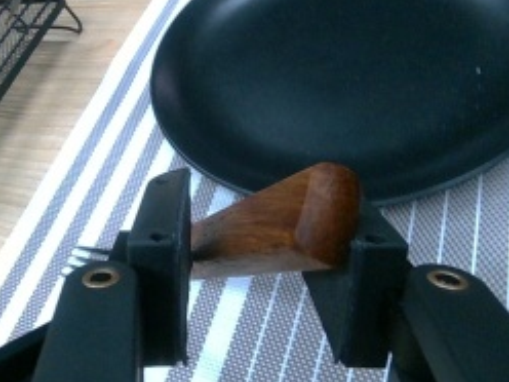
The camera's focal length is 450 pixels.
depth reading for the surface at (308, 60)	26.6 cm
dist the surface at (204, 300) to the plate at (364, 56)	16.2 cm
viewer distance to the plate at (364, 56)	26.0 cm
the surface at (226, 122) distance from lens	25.0 cm
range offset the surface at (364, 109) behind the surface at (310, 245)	16.0 cm
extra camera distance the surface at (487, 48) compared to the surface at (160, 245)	16.6 cm
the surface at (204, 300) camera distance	20.8 cm
